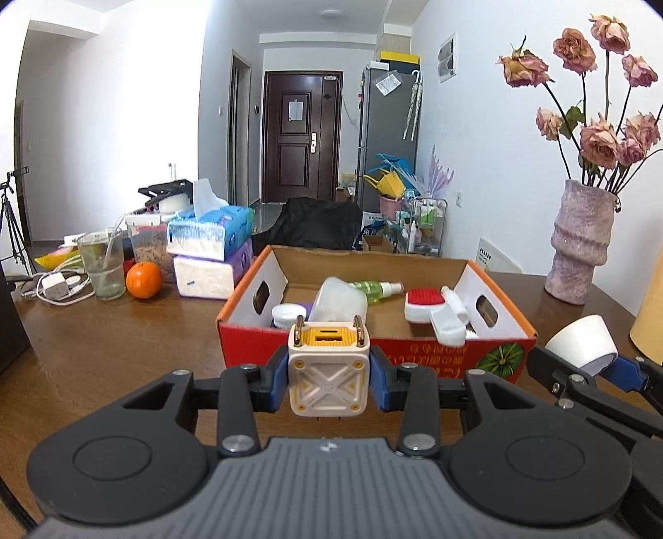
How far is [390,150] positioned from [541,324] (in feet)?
8.828

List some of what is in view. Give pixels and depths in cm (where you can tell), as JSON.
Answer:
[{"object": "glass", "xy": [102, 265]}, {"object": "wooden table", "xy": [104, 353], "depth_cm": 30.5}, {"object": "red cardboard box", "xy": [414, 353], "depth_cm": 27.2}, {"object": "white container", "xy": [340, 301], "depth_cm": 36.5}, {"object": "green spray bottle", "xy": [375, 287], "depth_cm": 45.5}]

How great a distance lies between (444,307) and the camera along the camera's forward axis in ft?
1.121

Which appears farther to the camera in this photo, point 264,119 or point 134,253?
point 264,119

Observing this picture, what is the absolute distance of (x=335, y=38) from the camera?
11.181 ft

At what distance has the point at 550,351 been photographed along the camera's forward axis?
0.136m

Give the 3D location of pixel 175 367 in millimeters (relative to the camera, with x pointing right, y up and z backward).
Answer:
(-173, -101, -306)

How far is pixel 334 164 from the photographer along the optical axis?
173.94 inches

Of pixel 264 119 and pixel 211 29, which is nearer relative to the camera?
pixel 211 29

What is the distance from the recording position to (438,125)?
2.113 meters

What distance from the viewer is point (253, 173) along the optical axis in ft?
13.461

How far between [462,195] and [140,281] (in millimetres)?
1770

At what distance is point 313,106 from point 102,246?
4.414m

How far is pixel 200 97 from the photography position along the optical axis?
2.185m

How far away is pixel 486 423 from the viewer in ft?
0.204

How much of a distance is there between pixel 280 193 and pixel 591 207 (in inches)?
179.14

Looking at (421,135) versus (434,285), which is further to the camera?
(421,135)

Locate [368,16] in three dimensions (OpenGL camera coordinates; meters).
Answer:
(0.457, 3.112, -2.723)
